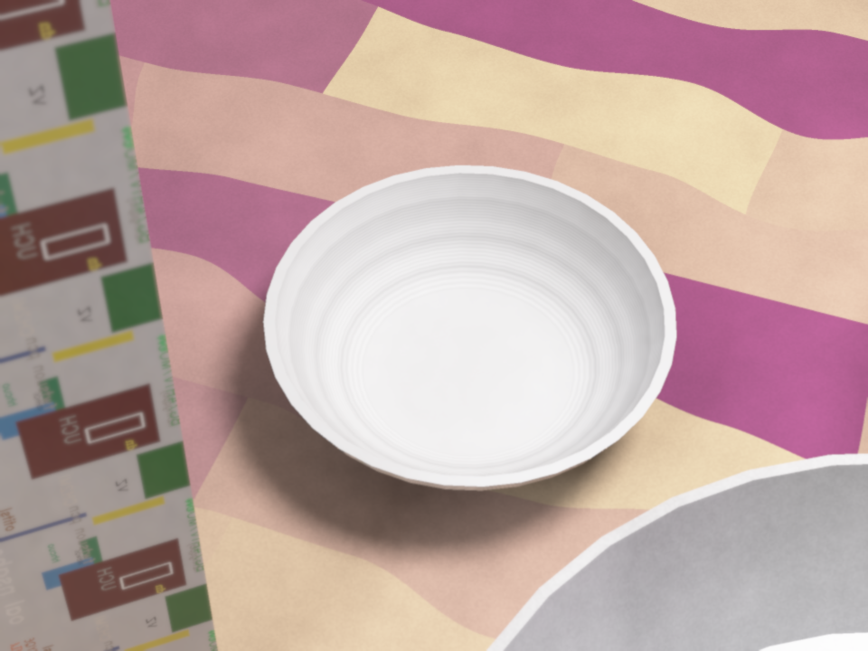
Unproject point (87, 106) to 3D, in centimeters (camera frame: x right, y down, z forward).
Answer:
(-5.6, -3.5, 30.7)

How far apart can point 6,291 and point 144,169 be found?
262 mm

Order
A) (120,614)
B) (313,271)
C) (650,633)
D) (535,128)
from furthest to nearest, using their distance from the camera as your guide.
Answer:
(535,128), (313,271), (650,633), (120,614)

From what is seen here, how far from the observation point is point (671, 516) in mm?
460

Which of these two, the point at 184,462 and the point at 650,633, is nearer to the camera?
the point at 184,462

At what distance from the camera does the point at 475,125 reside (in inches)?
23.75

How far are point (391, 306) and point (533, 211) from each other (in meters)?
0.05

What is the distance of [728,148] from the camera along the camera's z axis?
1.961 feet

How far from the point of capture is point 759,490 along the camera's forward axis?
18.37 inches

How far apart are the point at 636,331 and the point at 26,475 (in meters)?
0.21

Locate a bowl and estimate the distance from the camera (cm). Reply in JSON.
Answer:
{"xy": [469, 326], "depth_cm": 54.7}

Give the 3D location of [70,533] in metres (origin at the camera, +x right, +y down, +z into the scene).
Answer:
(-0.075, 0.043, 0.393)

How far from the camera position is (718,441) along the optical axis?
1.731ft

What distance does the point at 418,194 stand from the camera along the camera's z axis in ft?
1.81

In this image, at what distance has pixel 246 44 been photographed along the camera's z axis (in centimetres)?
62.6

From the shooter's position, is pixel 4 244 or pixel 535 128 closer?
pixel 4 244

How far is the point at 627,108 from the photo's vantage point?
0.61 m

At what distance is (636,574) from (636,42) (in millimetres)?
228
